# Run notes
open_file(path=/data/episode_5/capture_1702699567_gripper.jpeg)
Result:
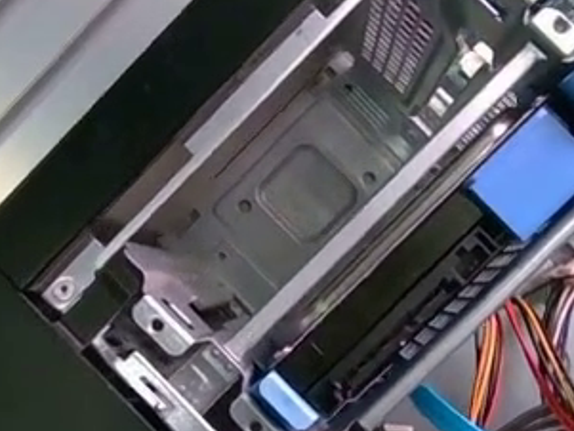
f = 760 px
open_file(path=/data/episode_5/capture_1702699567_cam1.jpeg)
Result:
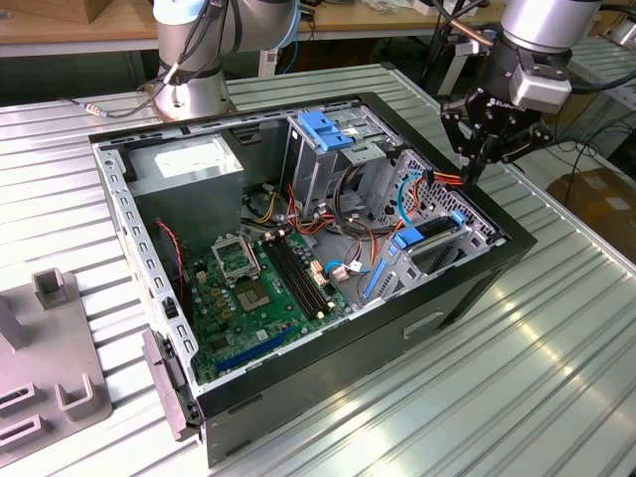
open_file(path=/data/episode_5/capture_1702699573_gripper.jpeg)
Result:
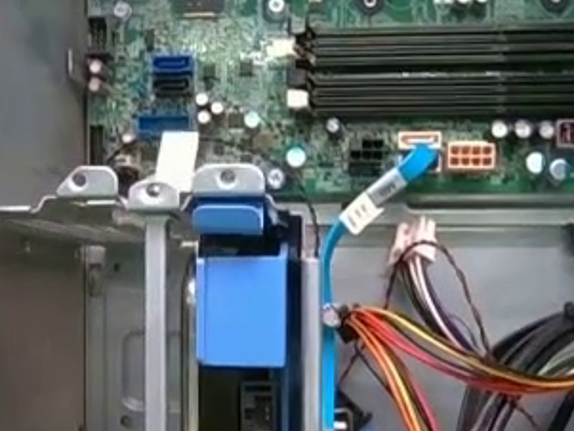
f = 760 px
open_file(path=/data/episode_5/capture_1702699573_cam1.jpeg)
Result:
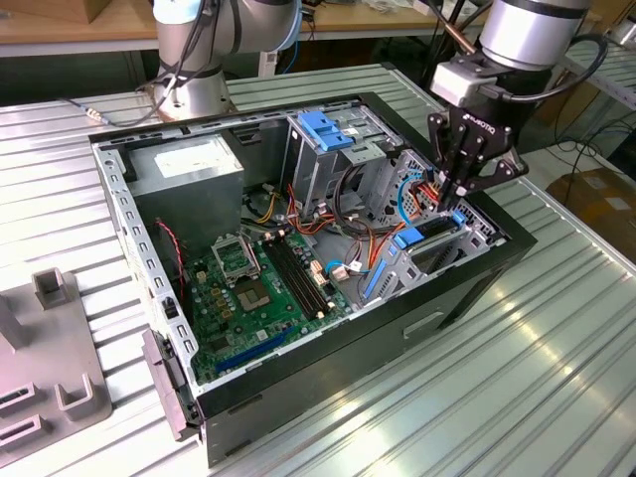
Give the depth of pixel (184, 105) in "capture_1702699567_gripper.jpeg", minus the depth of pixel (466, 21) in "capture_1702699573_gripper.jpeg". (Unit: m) -0.150 m.
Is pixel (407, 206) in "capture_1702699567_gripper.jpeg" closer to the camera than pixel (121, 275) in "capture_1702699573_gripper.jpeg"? Yep.
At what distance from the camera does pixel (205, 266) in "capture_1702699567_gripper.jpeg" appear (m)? About 0.345 m.
